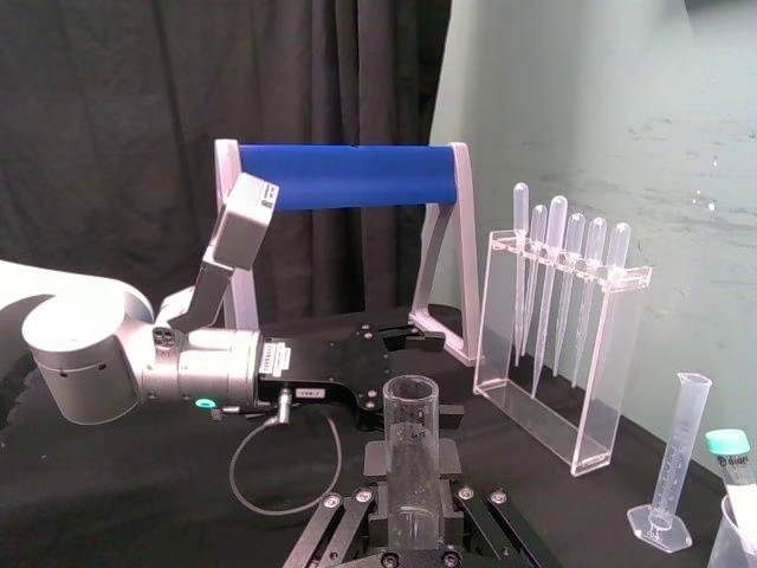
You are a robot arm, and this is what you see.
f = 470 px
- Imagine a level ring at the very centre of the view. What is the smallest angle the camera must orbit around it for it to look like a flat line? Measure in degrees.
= 18
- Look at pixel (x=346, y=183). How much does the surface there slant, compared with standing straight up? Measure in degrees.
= 12
